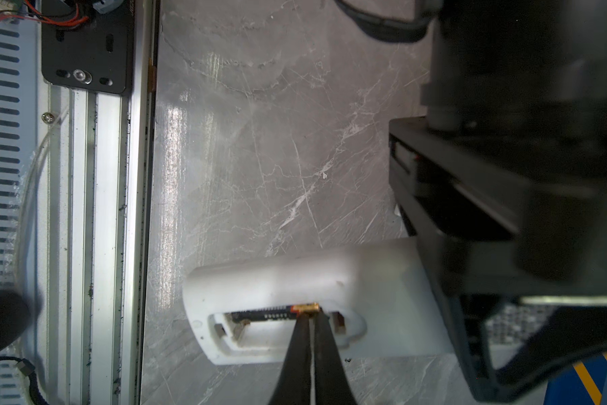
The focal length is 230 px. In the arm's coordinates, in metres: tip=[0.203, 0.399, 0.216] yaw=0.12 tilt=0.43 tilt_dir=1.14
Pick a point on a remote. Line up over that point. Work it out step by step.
Remote: at (280, 277)
Spot straight below the gripper: (277, 222)
Offset right in the picture ≈ -0.013 m
Offset up in the picture ≈ 0.020 m (as if seen from straight overhead; perspective puts the point's pixel below the landing spot)
Picture right, in the arm's axes = (cos(yaw), sin(yaw)) = (cos(0.12), sin(0.12)) = (0.993, 0.120)
Picture up, in the arm's axes = (-sin(yaw), cos(yaw)) = (-0.120, 0.993)
Move = offset right · picture right + offset up · picture up = -0.013 · (0.993, 0.120) + 0.020 · (-0.120, 0.993) = (-0.015, 0.018) m
Target = tip + move = (0.203, 0.399) + (-0.015, 0.018) = (0.188, 0.417) m
Length of the move = √((-0.015)² + 0.018²) = 0.023 m
Lined up before the move (within 0.02 m)? 0.023 ≥ 0.02, so no
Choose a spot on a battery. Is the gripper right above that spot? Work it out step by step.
Battery: at (269, 310)
Spot straight below the gripper: (277, 222)
Offset right in the picture ≈ -0.018 m
Offset up in the picture ≈ 0.003 m
Picture right, in the arm's axes = (cos(yaw), sin(yaw)) = (cos(0.12), sin(0.12)) = (0.993, 0.120)
Picture up, in the arm's axes = (-sin(yaw), cos(yaw)) = (-0.120, 0.993)
Move = offset right · picture right + offset up · picture up = -0.018 · (0.993, 0.120) + 0.003 · (-0.120, 0.993) = (-0.018, 0.001) m
Target = tip + move = (0.203, 0.399) + (-0.018, 0.001) = (0.185, 0.400) m
Length of the move = √((-0.018)² + 0.001²) = 0.018 m
Lined up (within 0.02 m)? 0.018 < 0.02, so yes
